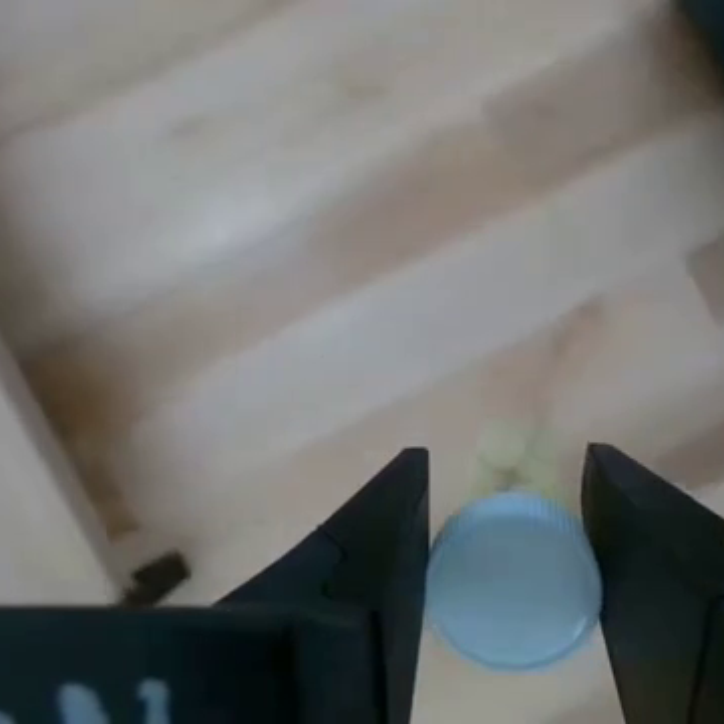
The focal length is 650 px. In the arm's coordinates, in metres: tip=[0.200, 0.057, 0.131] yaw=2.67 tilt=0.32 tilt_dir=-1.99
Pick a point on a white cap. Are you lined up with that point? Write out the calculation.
White cap: pixel (513, 584)
Spot straight below the gripper: (497, 477)
Gap right in the picture ≈ 0.001 m
Gap up in the picture ≈ -0.010 m
Picture right, in the arm's axes = (cos(yaw), sin(yaw)) = (cos(2.67), sin(2.67)) = (-0.891, 0.454)
Picture up, in the arm's axes = (-sin(yaw), cos(yaw)) = (-0.454, -0.891)
Move = gap right * picture right + gap up * picture up = 0.001 * (-0.891, 0.454) + (-0.010) * (-0.454, -0.891) = (0.004, 0.009) m
New position = tip + move = (0.200, 0.057) + (0.004, 0.009) = (0.204, 0.066) m
Length of the move = sqrt(0.004^2 + 0.009^2) = 0.010 m
Lined up (within 0.02 m)? 0.010 < 0.02, so yes
